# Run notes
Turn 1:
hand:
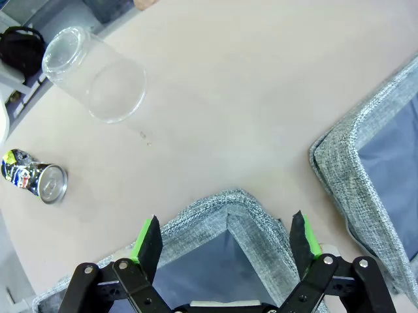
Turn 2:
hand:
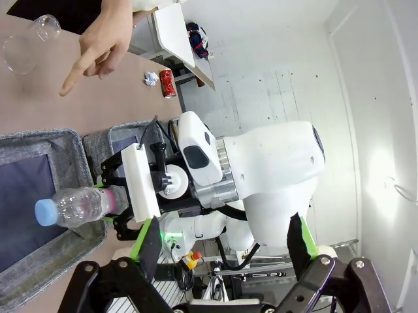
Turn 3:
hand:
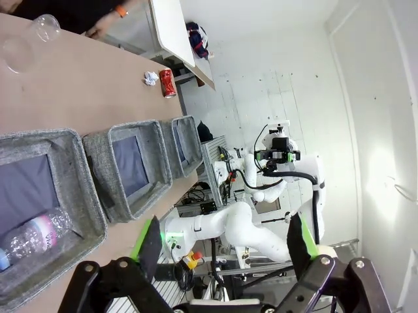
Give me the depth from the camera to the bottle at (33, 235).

27.3 centimetres

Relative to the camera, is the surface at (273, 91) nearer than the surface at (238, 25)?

No

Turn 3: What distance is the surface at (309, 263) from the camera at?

9.8 centimetres

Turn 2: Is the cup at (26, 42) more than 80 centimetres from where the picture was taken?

No

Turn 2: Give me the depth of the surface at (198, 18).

257.0 centimetres

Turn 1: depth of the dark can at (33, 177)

23.3 centimetres

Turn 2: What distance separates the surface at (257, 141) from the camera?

28.3 centimetres

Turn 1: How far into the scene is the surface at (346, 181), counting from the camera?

16.1 centimetres

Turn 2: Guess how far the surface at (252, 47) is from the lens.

335.7 centimetres

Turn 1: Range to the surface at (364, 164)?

21.2 centimetres

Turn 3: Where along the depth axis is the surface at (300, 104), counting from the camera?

333.9 centimetres

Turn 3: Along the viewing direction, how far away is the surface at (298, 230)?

12.1 centimetres

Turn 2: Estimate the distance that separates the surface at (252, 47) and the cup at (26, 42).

353.1 centimetres

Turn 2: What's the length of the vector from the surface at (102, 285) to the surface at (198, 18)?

308.1 centimetres

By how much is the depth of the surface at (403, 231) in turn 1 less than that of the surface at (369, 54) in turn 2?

182.0 centimetres

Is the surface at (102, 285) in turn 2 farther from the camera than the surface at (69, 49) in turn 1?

No

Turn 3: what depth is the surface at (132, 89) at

74.9 centimetres

